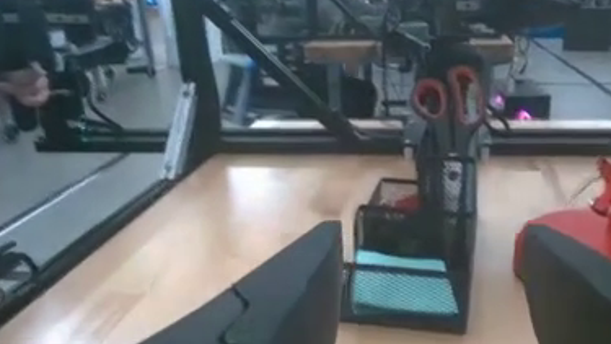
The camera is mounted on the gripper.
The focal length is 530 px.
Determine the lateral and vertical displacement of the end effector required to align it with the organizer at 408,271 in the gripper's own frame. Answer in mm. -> It's 8 mm right and 174 mm down.
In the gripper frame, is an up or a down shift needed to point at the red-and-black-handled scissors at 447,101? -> The gripper should go down.
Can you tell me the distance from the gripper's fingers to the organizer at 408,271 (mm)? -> roughly 335 mm
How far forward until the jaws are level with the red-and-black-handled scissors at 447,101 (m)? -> Around 0.417 m forward.
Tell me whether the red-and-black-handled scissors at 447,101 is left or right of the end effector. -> Right!
